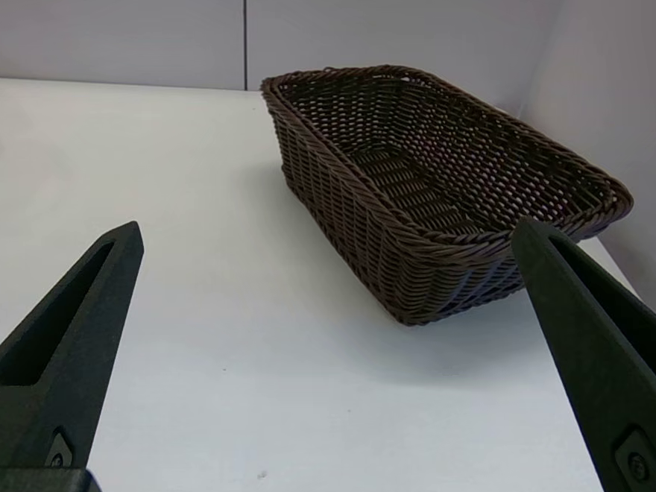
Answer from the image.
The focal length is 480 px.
[request] How far would I have to move to get from the spot at (311, 105) to the spot at (464, 379) in a straight line? (Unit: cm) Round it. Spell it out.
[reply] thirty-three centimetres
[request] If you measured straight from the spot at (581, 488) to the spot at (24, 414) with a ruler, what would you get? (Unit: cm) Round it. Spell it out.
[reply] thirty-one centimetres
[request] From this vantage point, how far off is the spot at (581, 488)? (Unit: cm) Round it. Spell it out.
[reply] twenty-eight centimetres
[request] Which object has the greater depth, the spot at (565, 360) or the spot at (24, 414)?
[reply] the spot at (565, 360)
[request] Pick the nearer of the spot at (453, 88) and the spot at (206, 356).
[reply] the spot at (206, 356)
[request] how far is the spot at (453, 88) from the spot at (206, 356) in real life
(Unit: cm) Round it. Spell it out.
[reply] thirty-eight centimetres
